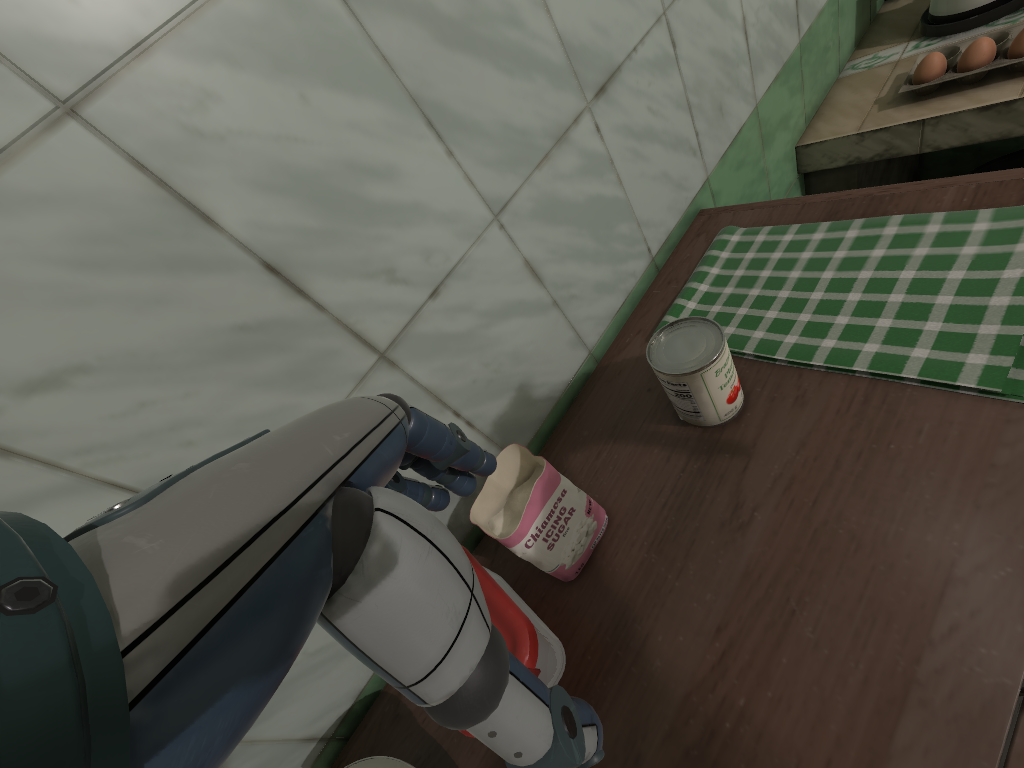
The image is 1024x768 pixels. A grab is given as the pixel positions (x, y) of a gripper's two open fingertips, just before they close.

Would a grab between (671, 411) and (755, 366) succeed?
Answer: No

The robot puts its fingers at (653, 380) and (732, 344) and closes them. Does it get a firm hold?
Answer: Yes

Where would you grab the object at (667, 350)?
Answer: [[650, 379], [737, 346]]

